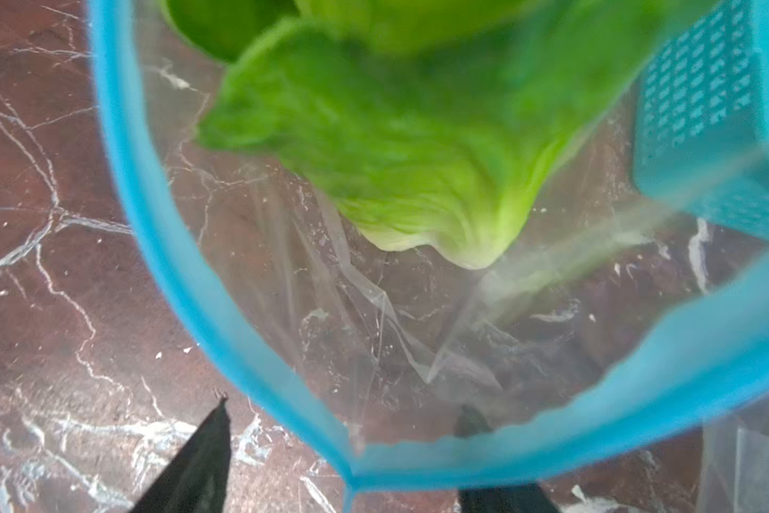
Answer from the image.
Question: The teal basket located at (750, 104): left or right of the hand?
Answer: Right.

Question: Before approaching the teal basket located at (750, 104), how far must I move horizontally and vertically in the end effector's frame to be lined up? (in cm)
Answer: 20.3 cm to the right / 5.5 cm up.

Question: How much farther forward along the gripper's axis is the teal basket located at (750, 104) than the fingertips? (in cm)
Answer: 12.3 cm.

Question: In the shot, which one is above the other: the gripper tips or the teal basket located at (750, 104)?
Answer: The teal basket located at (750, 104).

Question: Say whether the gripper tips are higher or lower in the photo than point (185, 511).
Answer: Higher.

